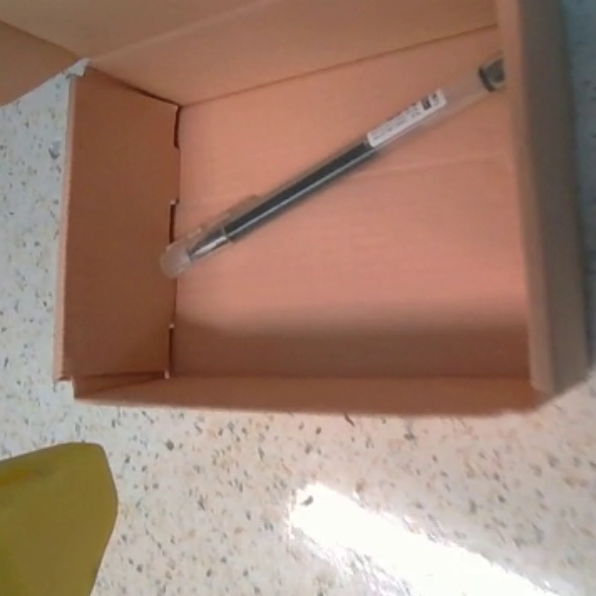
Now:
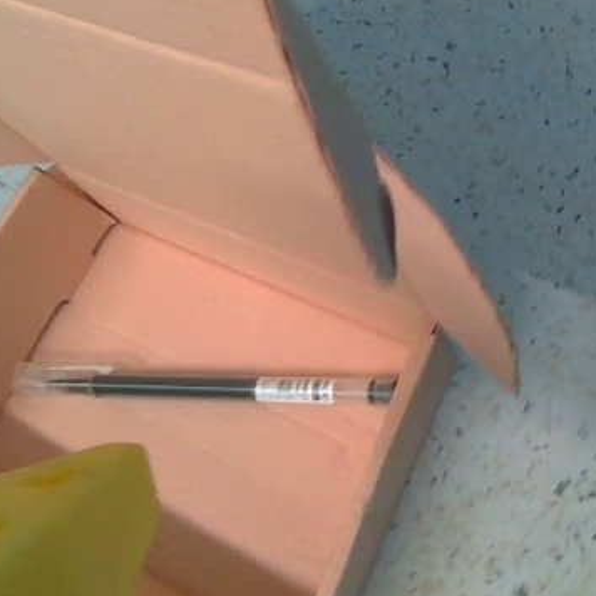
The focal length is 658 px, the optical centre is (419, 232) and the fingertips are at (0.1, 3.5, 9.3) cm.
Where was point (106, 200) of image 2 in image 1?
[153, 81]
